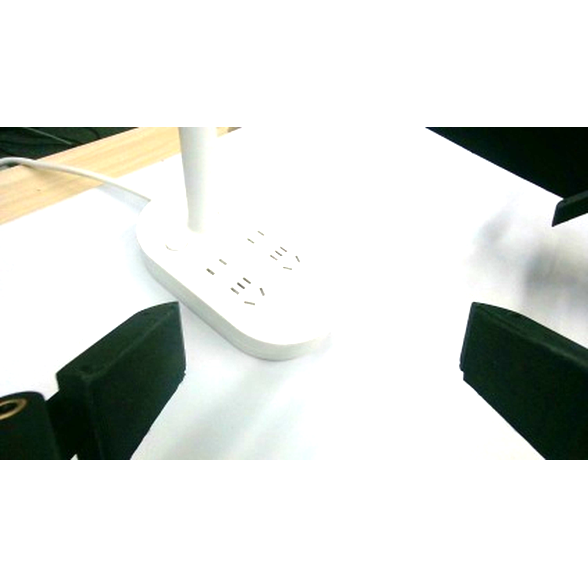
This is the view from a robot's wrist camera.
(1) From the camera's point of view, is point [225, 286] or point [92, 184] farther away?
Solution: Point [92, 184], I'd say.
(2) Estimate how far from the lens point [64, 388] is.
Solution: About 5.6 cm.
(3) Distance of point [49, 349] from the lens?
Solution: Maybe 19.6 cm.
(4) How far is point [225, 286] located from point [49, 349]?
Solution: About 12.1 cm, straight-line.
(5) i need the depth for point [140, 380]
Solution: Close to 6.9 cm.
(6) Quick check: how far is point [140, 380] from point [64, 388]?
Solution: ~1.5 cm
